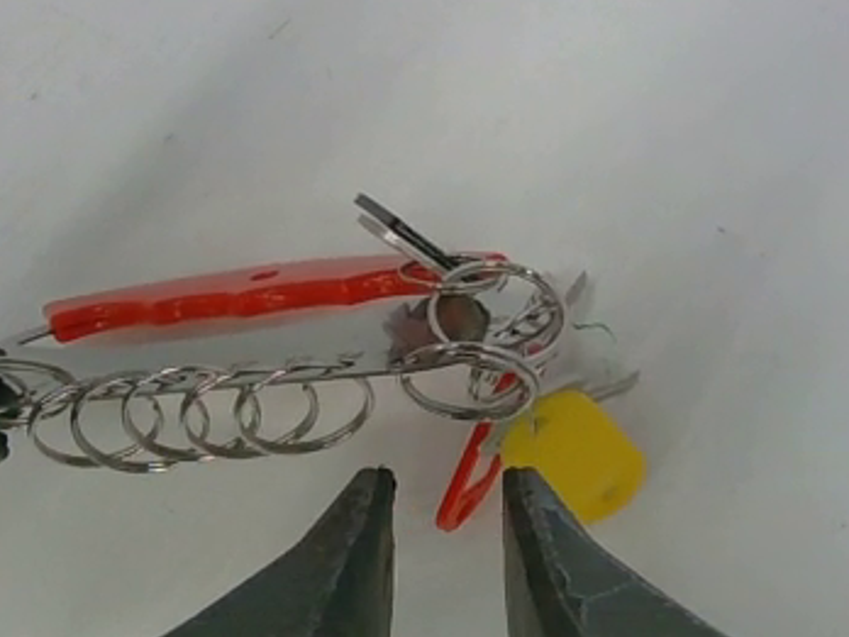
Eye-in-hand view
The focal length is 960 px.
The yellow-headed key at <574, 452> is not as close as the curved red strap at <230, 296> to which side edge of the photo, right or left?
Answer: Left
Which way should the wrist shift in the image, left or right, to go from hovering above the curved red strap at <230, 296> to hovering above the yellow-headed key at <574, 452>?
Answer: Right
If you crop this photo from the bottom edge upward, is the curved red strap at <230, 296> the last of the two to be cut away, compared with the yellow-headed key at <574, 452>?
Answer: Yes
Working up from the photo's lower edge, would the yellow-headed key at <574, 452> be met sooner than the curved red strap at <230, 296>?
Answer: Yes
